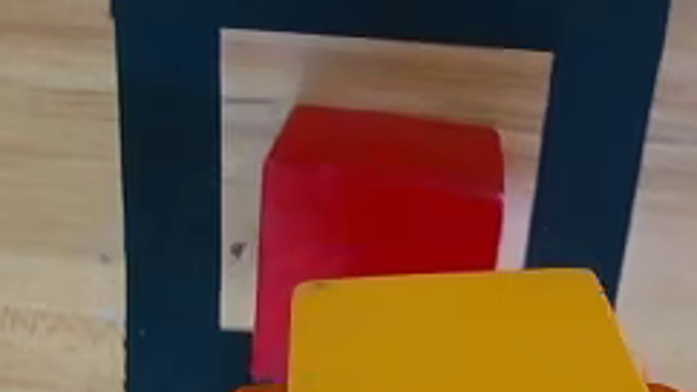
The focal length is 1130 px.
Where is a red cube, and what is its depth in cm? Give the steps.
Location: (370, 191)
Opposite edges: (259, 240), (498, 252)
Span in the image = √((498 − 259)² + (252 − 240)²) = 239 px
Actual span ≈ 3.9 cm
Distance = focal length × actual span ÷ span in the image = 1130 × 3.9 ÷ 239 = 18.4 cm
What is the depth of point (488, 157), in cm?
20.0
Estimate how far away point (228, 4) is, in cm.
20.8
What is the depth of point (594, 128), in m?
0.22
